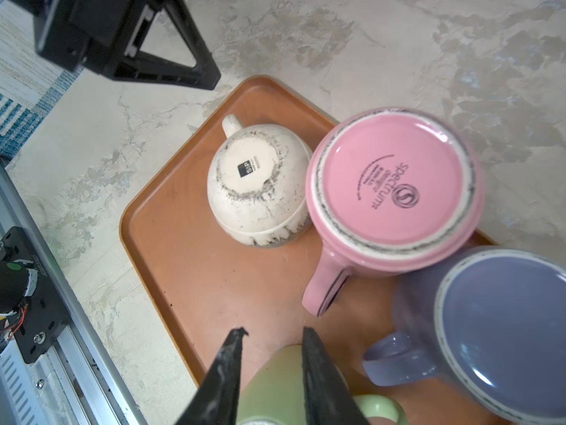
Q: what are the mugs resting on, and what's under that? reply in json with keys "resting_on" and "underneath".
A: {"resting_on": "orange-brown tray", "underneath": "pale marbled surface"}
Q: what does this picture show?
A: a robot gripper is over a tray holding several upside-down mugs in different colours.
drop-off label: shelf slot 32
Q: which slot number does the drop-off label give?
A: slot 32
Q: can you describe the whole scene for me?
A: an orange-brown tray sits on a pale marbled surface, with white, pink, green and bluish-purple mugs on it. dark gripper parts show at the top left and bottom, and there's a metal rail with some wiring on the left side.
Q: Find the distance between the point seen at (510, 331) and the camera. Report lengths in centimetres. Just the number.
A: 12.2
